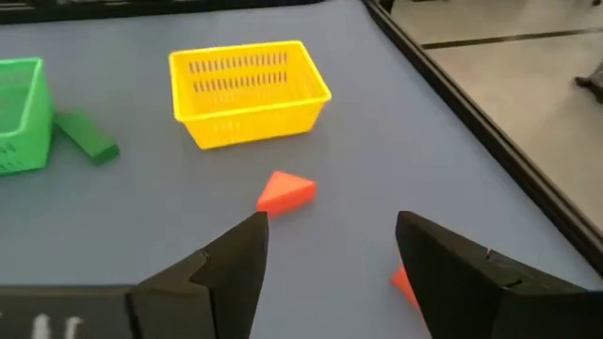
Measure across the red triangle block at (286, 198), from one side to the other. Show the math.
Real size ≈ 3.8 cm
Opposite edges: (282, 213), (293, 174)
Size in pixels = √((293 - 282)² + (213 - 174)²) = 41 px
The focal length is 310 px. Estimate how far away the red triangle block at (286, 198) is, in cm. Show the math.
Depth = focal length × real size / size in pixels = 310 × 3.8 / 41 = 28.7 cm
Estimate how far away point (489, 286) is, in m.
0.061
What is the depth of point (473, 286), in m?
0.065
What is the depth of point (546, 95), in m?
1.951
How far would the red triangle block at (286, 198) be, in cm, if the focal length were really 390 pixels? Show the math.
Depth = focal length × real size / size in pixels = 390 × 3.8 / 41 = 36.1 cm
